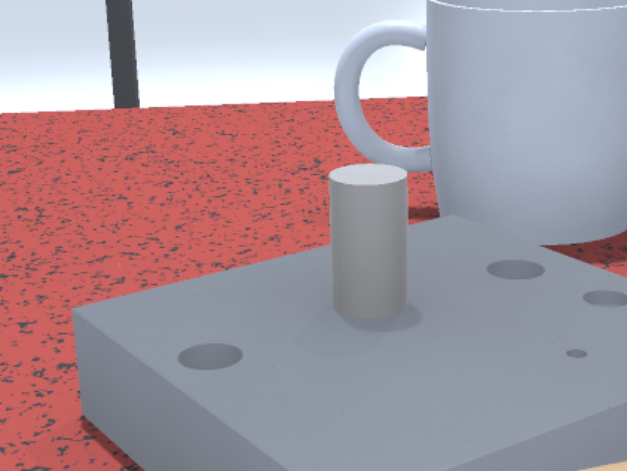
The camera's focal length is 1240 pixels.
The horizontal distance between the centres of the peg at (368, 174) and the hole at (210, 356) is 5.0 centimetres.
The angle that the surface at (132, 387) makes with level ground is 90°.
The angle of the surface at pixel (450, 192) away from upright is 7°.
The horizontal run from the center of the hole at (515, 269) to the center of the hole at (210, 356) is 9.7 centimetres.
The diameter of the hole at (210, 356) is 1.6 centimetres.
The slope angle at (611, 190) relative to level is 83°.
